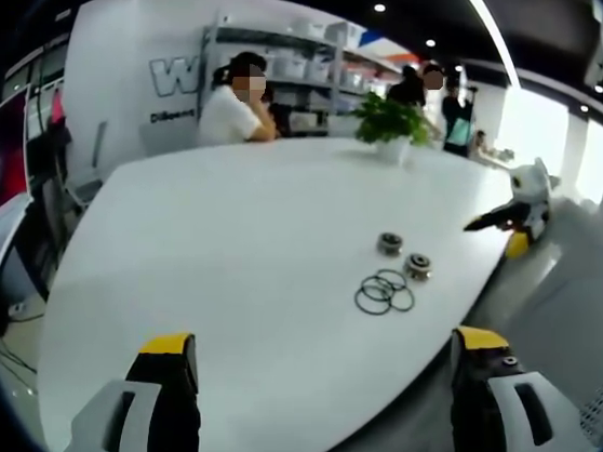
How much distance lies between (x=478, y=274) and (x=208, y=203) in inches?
20.99

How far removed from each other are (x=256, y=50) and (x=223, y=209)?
103.04 inches

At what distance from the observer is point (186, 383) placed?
6.9cm

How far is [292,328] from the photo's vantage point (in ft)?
0.71

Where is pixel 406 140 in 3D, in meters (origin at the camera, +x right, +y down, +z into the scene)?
(0.445, -0.371, 0.861)

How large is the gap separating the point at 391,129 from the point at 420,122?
0.453ft

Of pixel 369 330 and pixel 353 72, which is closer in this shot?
pixel 369 330

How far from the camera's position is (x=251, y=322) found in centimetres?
22.0

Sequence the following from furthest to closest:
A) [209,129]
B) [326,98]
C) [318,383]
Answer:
1. [326,98]
2. [209,129]
3. [318,383]

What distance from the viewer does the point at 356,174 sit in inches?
27.62

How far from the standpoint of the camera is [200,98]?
210.1 centimetres

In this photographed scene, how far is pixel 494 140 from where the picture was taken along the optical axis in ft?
10.67

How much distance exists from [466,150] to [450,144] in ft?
0.59

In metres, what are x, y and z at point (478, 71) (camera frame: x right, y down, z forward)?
(3.763, -3.416, 3.010)

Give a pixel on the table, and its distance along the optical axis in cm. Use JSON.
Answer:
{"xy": [236, 243], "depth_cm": 34.2}

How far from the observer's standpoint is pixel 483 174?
1051mm

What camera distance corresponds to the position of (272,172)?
0.67 m

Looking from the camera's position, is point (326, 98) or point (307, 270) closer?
point (307, 270)
